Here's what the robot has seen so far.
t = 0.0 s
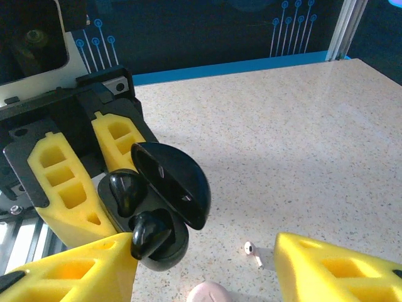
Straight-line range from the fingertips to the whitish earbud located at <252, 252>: 23 cm.
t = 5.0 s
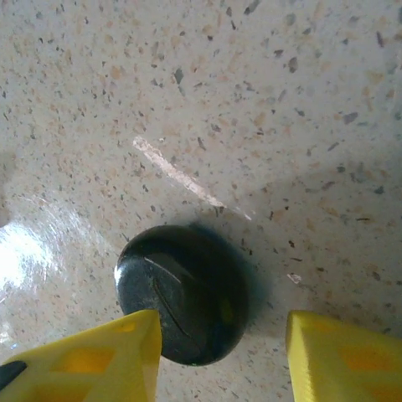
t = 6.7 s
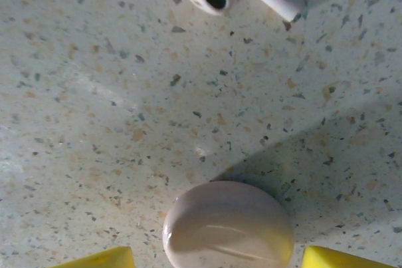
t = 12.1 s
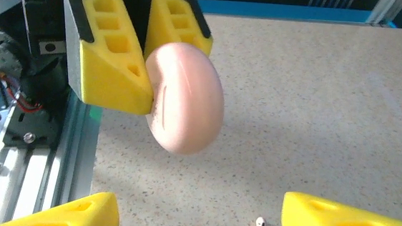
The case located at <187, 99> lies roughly 4 cm from the fingertips.
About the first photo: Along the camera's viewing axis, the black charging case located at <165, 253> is 9 cm out.
